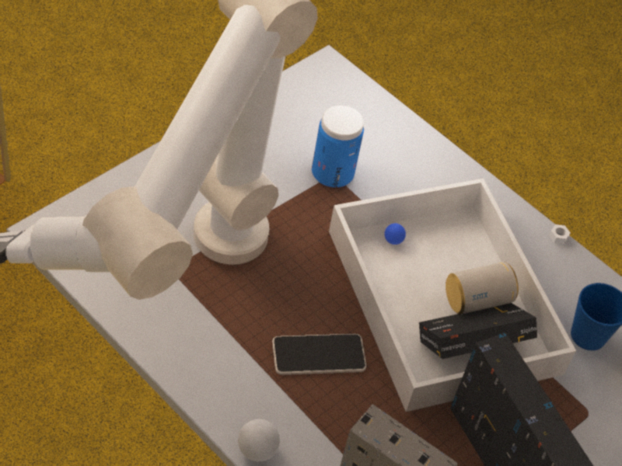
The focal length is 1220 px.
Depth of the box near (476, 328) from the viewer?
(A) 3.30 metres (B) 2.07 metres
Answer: (B)
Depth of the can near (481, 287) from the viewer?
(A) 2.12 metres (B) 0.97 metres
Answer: (A)
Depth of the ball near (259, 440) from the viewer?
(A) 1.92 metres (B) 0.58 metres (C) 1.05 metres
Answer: (A)
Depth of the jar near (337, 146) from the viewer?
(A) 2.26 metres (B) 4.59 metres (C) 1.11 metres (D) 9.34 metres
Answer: (A)
